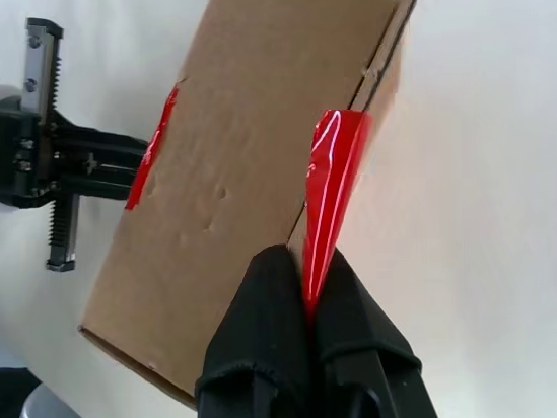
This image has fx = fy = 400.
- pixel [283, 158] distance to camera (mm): 112
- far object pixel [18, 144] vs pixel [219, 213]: pixel [18, 144]
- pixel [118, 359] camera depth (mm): 116
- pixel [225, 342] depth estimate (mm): 60
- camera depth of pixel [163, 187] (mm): 123
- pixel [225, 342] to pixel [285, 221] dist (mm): 50
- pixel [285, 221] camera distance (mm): 107
